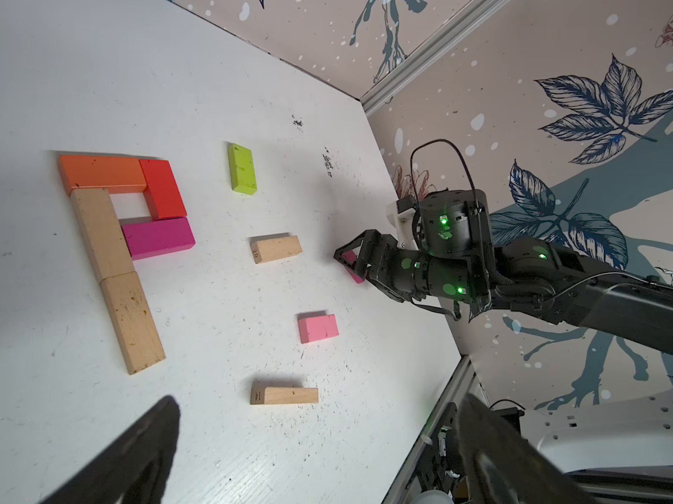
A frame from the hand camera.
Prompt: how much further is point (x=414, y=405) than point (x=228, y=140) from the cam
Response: Roughly 13.5 centimetres.

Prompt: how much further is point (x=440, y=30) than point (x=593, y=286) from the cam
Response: Roughly 41.3 centimetres.

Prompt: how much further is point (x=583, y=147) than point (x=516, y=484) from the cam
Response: Roughly 51.5 centimetres.

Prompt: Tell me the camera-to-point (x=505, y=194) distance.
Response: Roughly 67.9 centimetres.

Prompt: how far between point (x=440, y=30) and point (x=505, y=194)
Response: Roughly 41.5 centimetres.

